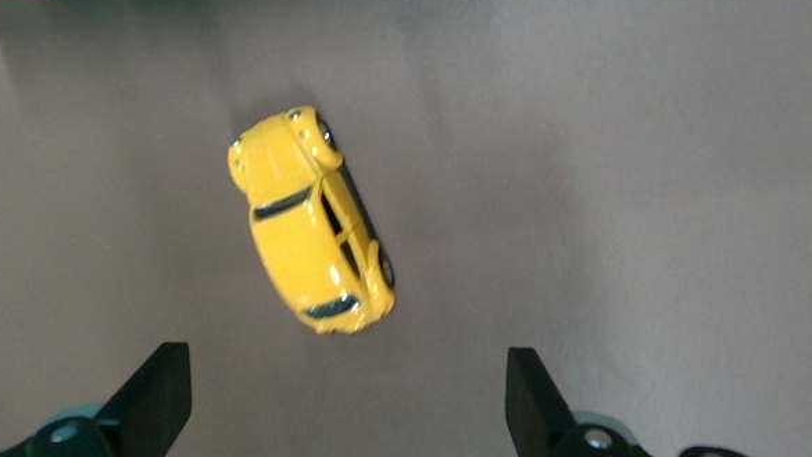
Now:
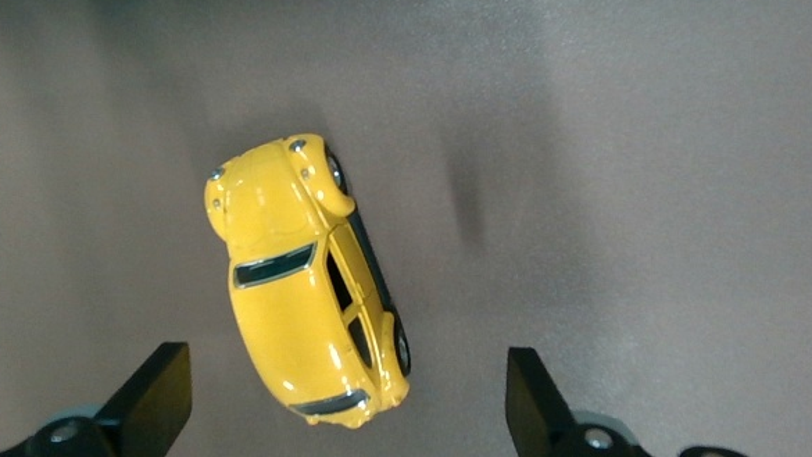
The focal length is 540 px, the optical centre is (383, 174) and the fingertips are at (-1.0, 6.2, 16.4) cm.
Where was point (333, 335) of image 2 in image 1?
[329, 252]
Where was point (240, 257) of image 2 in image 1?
[257, 201]
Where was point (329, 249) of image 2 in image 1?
[323, 190]
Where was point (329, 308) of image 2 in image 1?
[325, 232]
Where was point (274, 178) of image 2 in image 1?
[278, 141]
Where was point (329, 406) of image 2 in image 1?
[329, 309]
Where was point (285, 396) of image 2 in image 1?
[296, 304]
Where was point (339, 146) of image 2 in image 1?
[328, 114]
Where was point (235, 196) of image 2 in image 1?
[250, 157]
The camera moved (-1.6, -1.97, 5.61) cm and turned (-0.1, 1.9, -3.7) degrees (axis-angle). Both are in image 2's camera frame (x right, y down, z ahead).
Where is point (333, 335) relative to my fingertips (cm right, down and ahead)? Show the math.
In image 1: (329, 252)
Lens distortion: small
With the camera's turn undone = (329, 252) rotated by (0.1, -1.9, 3.7) degrees = (306, 247)
Disparity in y = 247 - 335 = -88 px
Pixels from centre = 247 - 174 = 73 px
Depth = (focal length * move down - pixels from centre * move ahead) / disparity = (540 * (-1.97) - 73 * 5.61) / (-88) = (-1063.8 - 409.53) / (-88) = -1473.33 / (-88) = 16.7 cm
Right of the camera = (x - centre x) * depth / focal length = (333 - 383) * 16.7 / 540 = -1.5 cm
Down from the camera = (y - centre y) * depth / focal length = (335 - 174) * 16.7 / 540 = 5.0 cm
From the fingertips = (right, down, depth) - fingertips = (-1.5, 5.0, 16.7) - (-1.0, 6.2, 16.4) = (-0.5, -1.2, 0.3) cm
If I closed now, would that point be between the fingertips? maybe
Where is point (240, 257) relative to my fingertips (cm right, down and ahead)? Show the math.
In image 1: (257, 201)
Lens distortion: small
With the camera's turn undone = (257, 201) rotated by (0.1, -1.9, 3.7) degrees = (237, 191)
Disparity in y = 191 - 257 = -66 px
Pixels from centre = 191 - 174 = 17 px
Depth = (focal length * move down - pixels from centre * move ahead) / disparity = (540 * (-1.97) - 17 * 5.61) / (-66) = (-1063.8 - 95.37) / (-66) = -1159.17 / (-66) = 17.6 cm
Right of the camera = (x - centre x) * depth / focal length = (240 - 383) * 17.6 / 540 = -4.7 cm
Down from the camera = (y - centre y) * depth / focal length = (257 - 174) * 17.6 / 540 = 2.7 cm
From the fingertips = (right, down, depth) - fingertips = (-4.7, 2.7, 17.6) - (-1.0, 6.2, 16.4) = (-3.7, -3.5, 1.2) cm
If I closed now, would that point be between the fingertips? no
